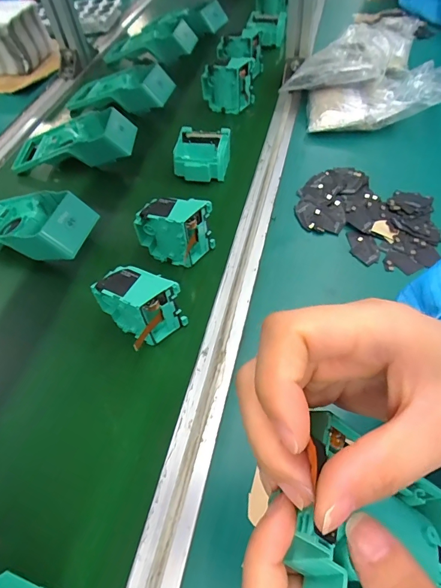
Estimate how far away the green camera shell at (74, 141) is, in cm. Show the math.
Edges: (17, 155), (137, 130)
Physical size ≈ 19.1 cm
Size in the image = √((137 - 17)² + (155 - 130)²) = 123 px
Focal length ≈ 370 px
Depth = focal length · physical size / size in the image = 370 · 19.1 / 123 = 57.5 cm
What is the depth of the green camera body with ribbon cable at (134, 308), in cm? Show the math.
Edges: (118, 267), (165, 339)
Physical size ≈ 8.7 cm
Size in the image = √((165 - 118)² + (339 - 267)²) = 86 px
Depth = focal length · physical size / size in the image = 370 · 8.7 / 86 = 37.4 cm
